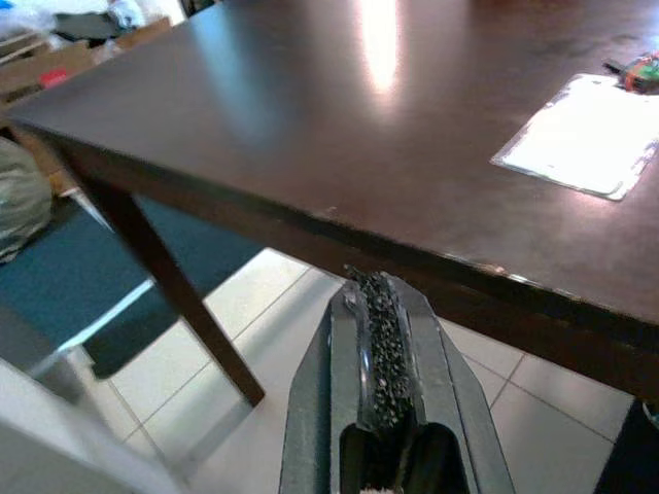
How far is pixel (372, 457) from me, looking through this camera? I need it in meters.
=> About 0.069 meters.
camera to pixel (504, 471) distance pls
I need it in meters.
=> About 0.062 meters.
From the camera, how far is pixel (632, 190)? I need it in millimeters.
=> About 177 millimeters.
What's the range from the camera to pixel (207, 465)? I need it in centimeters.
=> About 82.2 centimeters.
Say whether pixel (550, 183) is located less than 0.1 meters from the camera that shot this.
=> No.
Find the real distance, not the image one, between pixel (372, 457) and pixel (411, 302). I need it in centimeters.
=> About 3.4 centimeters.
